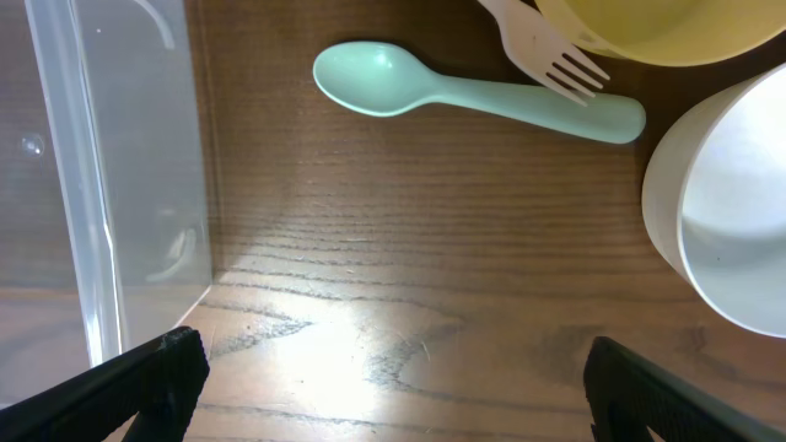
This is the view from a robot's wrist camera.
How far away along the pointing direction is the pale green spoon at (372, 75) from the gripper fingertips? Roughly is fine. 12 centimetres
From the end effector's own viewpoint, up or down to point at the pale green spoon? up
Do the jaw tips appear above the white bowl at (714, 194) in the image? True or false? false
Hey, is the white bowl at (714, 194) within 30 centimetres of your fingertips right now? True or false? true
